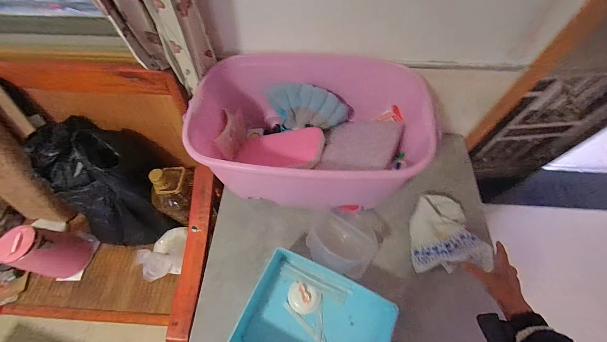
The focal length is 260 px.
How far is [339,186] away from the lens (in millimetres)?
730

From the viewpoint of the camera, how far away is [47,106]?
0.807 m

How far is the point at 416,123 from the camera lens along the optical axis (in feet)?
2.015

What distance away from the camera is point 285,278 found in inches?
26.50

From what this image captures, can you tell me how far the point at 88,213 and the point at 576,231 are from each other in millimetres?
1919

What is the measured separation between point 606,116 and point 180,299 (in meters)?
1.584

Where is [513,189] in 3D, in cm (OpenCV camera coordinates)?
(107.0, 9.6, 133.5)

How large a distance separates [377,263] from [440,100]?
50.5 centimetres

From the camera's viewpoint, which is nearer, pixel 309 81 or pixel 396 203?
pixel 396 203

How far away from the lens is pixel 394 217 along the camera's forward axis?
74.3cm

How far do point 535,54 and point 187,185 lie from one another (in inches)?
39.84

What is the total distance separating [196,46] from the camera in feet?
1.906

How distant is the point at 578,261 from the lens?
4.071 feet

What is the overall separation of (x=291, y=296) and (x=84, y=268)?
801 millimetres

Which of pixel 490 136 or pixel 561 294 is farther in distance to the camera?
pixel 561 294

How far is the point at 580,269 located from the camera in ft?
4.058

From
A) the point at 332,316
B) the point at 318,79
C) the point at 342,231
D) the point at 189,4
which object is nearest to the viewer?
the point at 189,4

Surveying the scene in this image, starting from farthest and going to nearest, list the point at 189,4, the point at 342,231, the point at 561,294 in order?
the point at 561,294 → the point at 342,231 → the point at 189,4

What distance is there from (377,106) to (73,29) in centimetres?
112.8

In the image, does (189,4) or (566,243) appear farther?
(566,243)

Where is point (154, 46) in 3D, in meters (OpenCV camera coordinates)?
(-0.330, -0.277, 0.581)

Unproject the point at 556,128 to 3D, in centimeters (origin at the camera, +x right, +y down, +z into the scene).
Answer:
(100.6, -16.8, 104.1)

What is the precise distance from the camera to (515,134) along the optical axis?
1.078 m
